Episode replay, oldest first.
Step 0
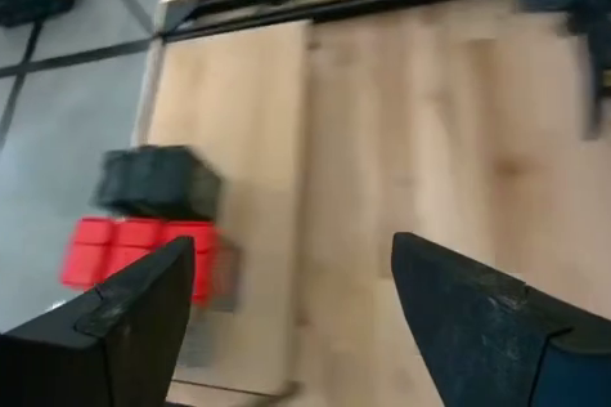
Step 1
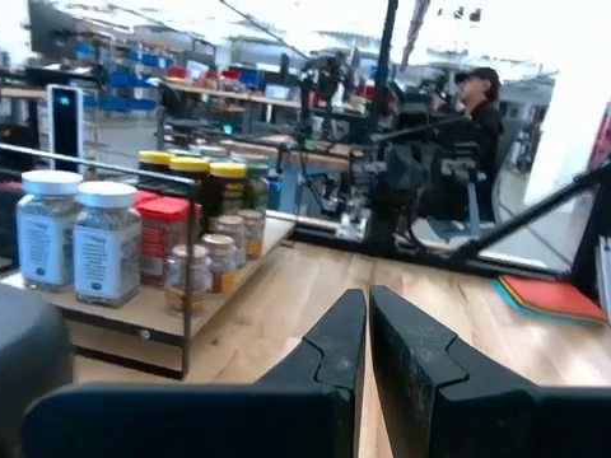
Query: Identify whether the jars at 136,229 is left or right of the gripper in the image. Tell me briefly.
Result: My answer: left.
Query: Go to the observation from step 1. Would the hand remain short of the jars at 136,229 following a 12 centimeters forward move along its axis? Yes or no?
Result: yes
